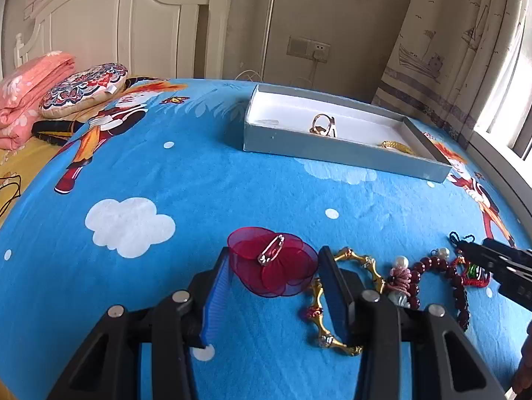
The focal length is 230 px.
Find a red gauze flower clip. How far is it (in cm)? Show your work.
Position in the image: (273, 266)
Opposite edges: (262, 297), (277, 233)
Size in pixels = √((277 − 262)² + (297 − 233)²) = 66 px
Real size ≈ 3.5 cm
Distance = focal length × real size / size in pixels = 230 × 3.5 / 66 = 12.2 cm
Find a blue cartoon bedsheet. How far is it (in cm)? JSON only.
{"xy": [210, 183], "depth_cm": 20.5}
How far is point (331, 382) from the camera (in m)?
0.098
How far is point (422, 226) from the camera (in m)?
0.206
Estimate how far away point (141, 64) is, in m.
0.773
